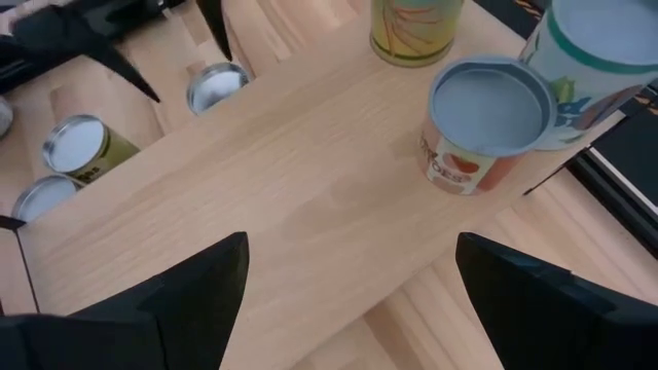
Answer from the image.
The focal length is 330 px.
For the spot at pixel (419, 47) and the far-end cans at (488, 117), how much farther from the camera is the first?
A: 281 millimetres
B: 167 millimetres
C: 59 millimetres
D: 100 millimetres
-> C: 59 millimetres
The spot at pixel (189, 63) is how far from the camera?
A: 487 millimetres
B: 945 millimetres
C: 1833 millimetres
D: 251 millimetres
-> A: 487 millimetres
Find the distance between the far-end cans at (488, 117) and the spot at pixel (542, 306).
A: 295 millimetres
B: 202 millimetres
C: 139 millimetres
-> C: 139 millimetres
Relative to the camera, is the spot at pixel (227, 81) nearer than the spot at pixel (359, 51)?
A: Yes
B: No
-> B: No
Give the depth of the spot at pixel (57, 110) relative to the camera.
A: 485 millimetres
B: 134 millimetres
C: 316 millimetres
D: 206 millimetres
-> A: 485 millimetres
